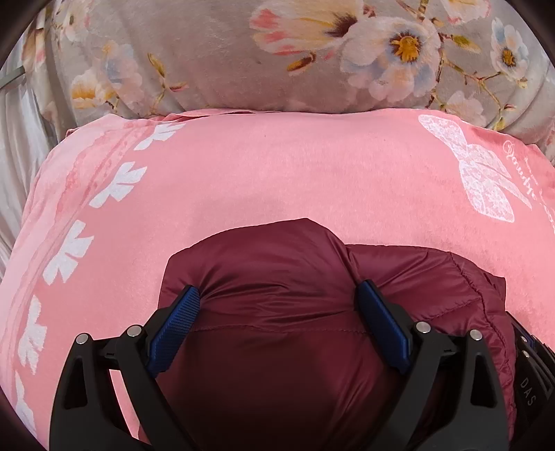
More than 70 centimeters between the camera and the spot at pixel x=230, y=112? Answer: no
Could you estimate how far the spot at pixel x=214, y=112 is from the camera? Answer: From the viewpoint of this photo, the spot at pixel x=214, y=112 is 40.6 centimeters away.
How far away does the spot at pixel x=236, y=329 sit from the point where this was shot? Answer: The depth of the spot at pixel x=236, y=329 is 10.8 centimeters.
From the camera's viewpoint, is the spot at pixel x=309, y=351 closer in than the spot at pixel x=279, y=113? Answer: yes
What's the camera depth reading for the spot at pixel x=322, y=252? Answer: The depth of the spot at pixel x=322, y=252 is 11.8 centimeters.
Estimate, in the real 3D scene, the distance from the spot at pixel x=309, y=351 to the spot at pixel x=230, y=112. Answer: The straight-line distance between the spot at pixel x=309, y=351 and the spot at pixel x=230, y=112 is 44.8 centimeters.
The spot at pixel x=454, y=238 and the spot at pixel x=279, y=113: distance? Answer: The direct distance between the spot at pixel x=454, y=238 and the spot at pixel x=279, y=113 works out to 36.2 centimeters.
